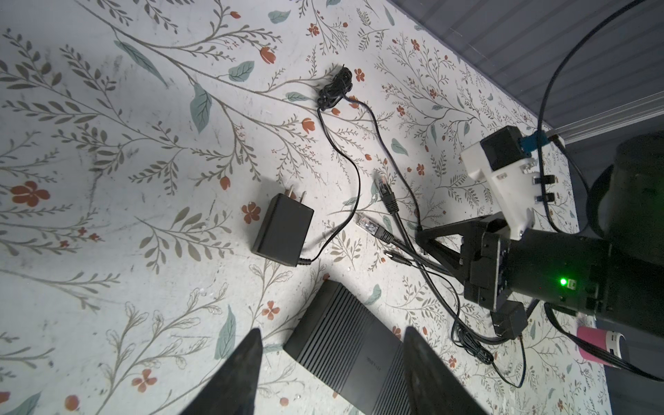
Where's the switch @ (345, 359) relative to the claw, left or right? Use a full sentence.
In this image, the switch @ (345, 359) sits on the gripper's right.
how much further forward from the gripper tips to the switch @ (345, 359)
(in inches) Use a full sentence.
Projected onto the approach axis, the distance from the fingertips to the switch @ (345, 359) comes to 2.4 inches.
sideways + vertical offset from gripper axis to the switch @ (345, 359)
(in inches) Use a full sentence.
It's 0.5 inches right and 4.2 inches down in the gripper's frame.
